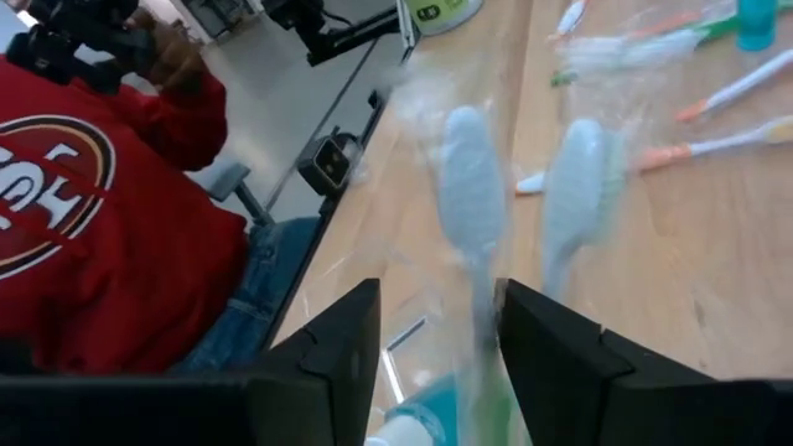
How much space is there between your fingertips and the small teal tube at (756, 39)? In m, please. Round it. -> 0.33 meters
